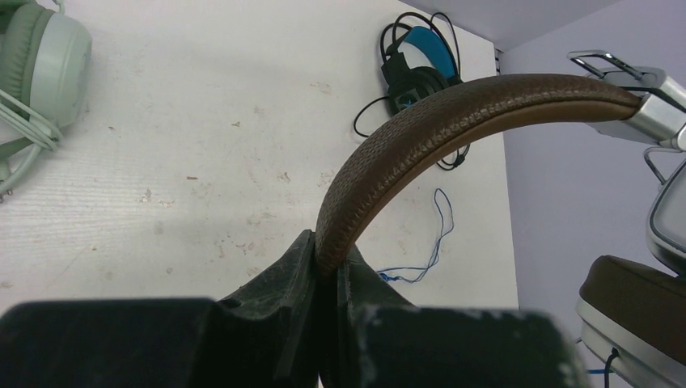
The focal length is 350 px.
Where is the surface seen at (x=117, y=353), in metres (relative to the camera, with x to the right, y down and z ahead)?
(-0.020, 0.014, 0.031)

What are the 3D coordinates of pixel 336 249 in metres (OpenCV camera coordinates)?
(-0.001, 0.015, 0.102)

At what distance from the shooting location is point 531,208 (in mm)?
841

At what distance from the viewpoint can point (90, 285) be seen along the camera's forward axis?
351mm

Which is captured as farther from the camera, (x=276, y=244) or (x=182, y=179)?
(x=276, y=244)

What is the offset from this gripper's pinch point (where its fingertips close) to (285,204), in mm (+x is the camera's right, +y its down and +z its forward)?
(-71, -8, 338)

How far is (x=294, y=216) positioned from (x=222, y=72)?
0.697 ft

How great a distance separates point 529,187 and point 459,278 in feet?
1.075

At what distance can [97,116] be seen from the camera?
36.8 centimetres

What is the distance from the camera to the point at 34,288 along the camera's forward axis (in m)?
0.326

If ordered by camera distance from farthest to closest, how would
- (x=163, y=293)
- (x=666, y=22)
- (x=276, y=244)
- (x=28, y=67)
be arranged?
1. (x=666, y=22)
2. (x=276, y=244)
3. (x=163, y=293)
4. (x=28, y=67)

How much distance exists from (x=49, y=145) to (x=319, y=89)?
345mm

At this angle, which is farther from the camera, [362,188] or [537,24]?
[537,24]

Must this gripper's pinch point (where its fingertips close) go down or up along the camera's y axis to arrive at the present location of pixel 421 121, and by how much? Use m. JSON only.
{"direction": "up", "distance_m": 0.038}

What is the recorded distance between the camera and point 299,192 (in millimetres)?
502

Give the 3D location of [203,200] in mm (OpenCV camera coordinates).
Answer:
(-167, 2, 424)

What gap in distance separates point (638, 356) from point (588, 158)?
747 mm

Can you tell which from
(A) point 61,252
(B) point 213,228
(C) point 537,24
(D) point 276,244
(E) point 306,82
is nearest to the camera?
(A) point 61,252

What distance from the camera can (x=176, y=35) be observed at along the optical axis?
42.2cm

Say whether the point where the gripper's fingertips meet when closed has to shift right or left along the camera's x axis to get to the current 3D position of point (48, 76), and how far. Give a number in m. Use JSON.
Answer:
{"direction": "left", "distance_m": 0.226}

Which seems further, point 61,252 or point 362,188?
point 61,252

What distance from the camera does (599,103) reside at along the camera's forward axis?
0.316 ft

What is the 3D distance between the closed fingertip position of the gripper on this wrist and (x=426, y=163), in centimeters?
6.6

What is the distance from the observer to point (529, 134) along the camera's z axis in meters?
0.847

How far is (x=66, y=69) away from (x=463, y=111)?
12.91 inches

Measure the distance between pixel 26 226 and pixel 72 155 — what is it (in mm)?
79

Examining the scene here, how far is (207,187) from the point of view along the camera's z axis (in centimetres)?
42.8
